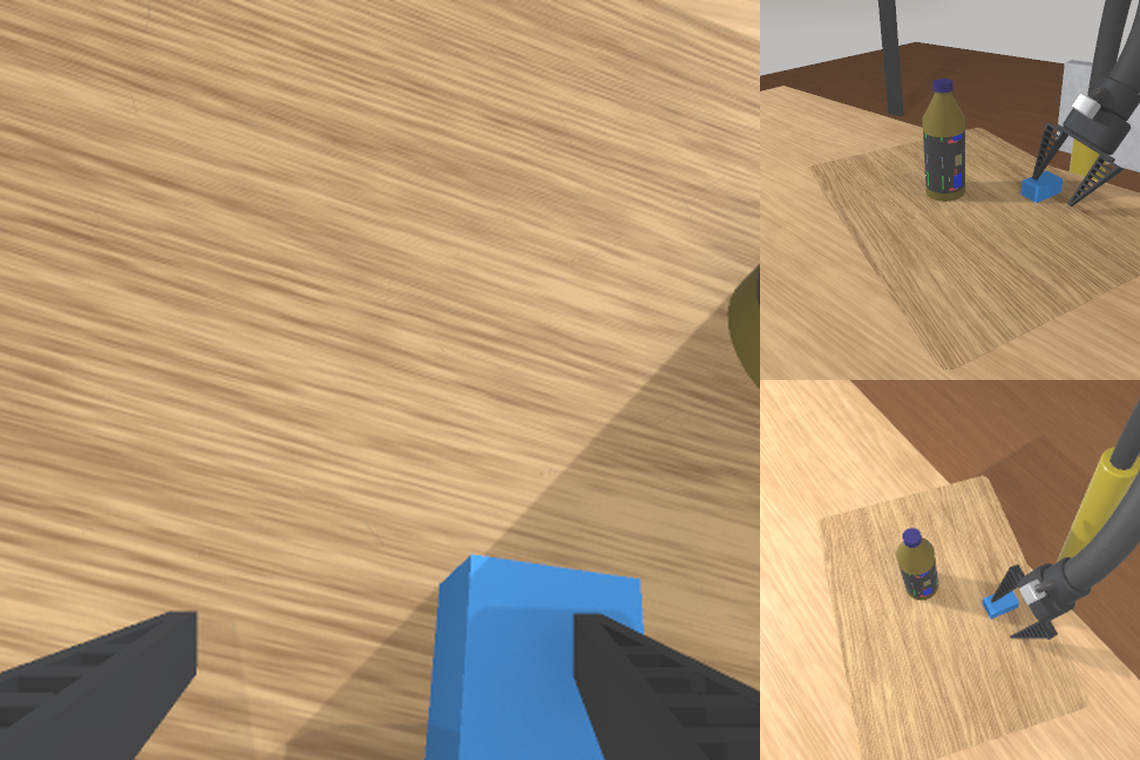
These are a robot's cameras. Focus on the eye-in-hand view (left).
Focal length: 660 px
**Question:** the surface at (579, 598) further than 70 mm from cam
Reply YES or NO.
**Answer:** YES

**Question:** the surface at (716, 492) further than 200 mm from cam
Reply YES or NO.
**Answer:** NO

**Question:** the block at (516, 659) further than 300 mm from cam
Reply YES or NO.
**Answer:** NO

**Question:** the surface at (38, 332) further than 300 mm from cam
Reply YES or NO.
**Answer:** NO

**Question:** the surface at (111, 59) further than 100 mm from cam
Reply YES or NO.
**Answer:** YES

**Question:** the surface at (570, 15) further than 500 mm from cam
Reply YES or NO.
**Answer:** NO

